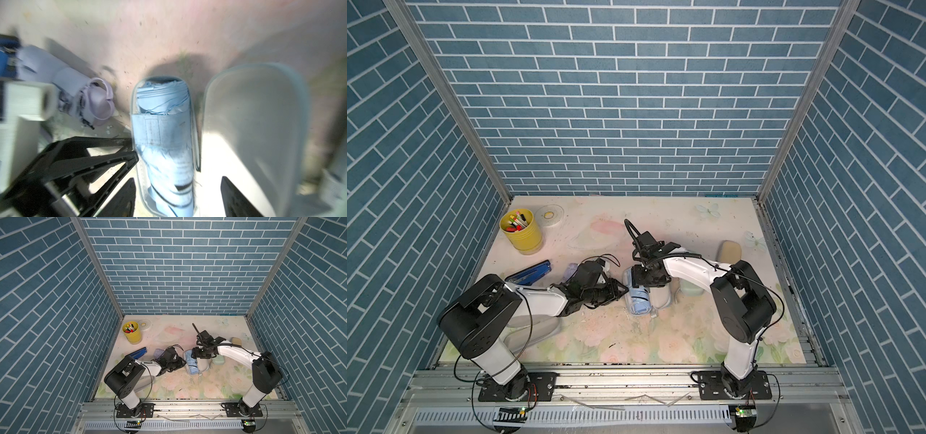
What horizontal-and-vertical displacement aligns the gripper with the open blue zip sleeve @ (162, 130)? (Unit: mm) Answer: 12 mm left; 21 mm up
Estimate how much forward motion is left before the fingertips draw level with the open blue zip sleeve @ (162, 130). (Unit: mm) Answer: 35 mm
